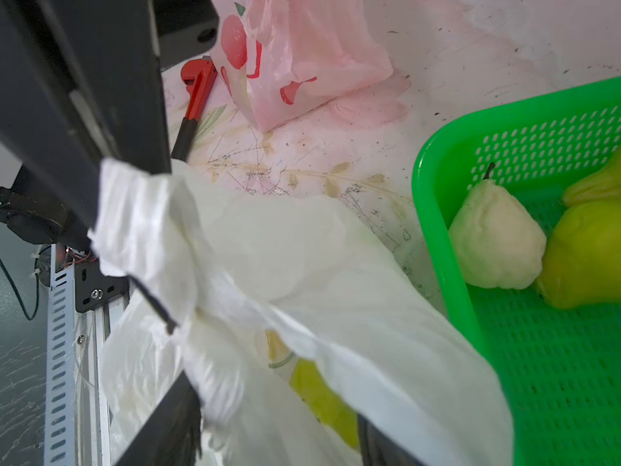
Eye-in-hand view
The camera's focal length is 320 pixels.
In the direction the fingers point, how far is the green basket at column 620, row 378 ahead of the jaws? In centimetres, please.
10cm
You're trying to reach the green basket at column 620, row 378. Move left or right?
right
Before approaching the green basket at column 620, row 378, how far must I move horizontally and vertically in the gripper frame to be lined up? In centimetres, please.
right 27cm, then down 14cm
